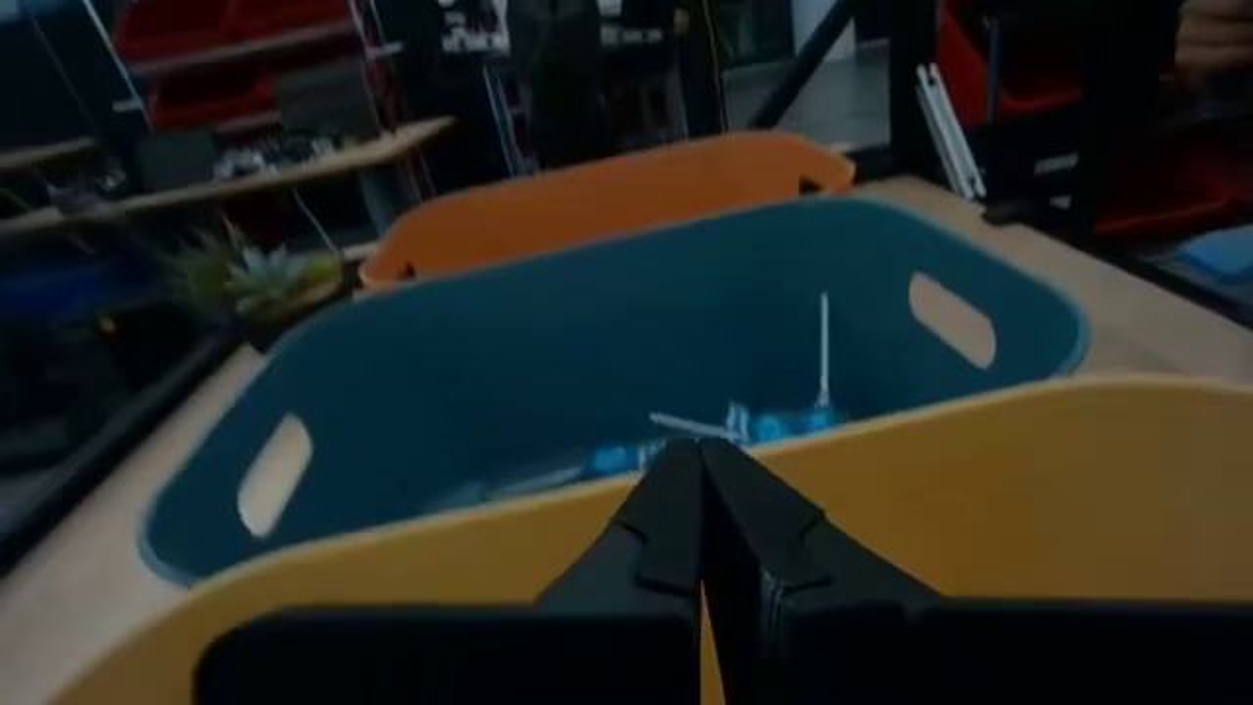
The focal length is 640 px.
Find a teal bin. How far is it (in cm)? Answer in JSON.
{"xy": [455, 382], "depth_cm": 32.7}
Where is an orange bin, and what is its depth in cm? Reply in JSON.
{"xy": [506, 222], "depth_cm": 47.6}
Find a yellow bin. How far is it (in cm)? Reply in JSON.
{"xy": [1054, 488], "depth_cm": 15.8}
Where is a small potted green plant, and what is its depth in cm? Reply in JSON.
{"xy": [259, 290], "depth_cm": 49.6}
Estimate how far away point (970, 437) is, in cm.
15.5
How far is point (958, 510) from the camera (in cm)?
15.9
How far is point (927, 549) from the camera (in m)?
0.161
